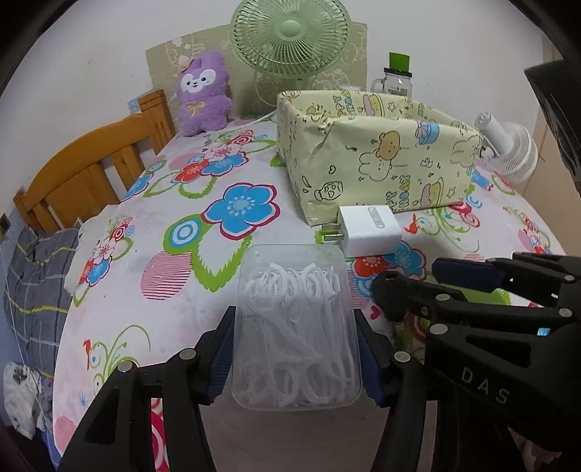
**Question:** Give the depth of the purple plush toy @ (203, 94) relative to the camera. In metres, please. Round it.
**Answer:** 0.38 metres

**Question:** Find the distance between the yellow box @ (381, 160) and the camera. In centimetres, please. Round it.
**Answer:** 15 centimetres

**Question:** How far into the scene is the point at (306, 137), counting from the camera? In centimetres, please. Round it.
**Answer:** 14 centimetres

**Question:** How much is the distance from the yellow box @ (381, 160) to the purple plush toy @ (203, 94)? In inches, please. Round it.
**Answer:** 18 inches

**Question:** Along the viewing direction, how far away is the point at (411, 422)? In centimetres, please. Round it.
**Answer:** 4 centimetres

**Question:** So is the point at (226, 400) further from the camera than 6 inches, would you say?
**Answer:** No

